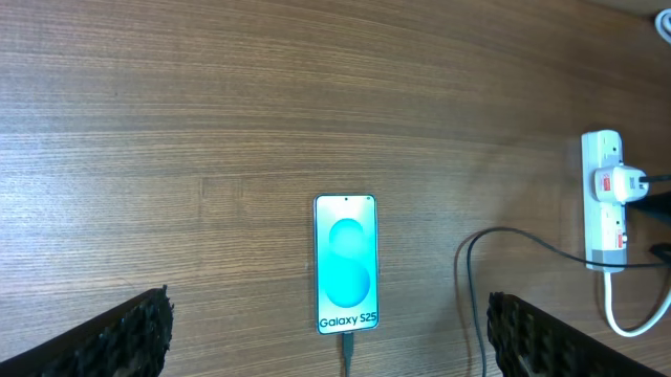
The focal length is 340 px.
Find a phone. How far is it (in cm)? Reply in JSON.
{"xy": [346, 211], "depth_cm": 36.7}
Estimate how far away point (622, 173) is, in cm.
45.4
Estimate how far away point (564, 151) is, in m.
0.50
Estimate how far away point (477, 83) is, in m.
0.45
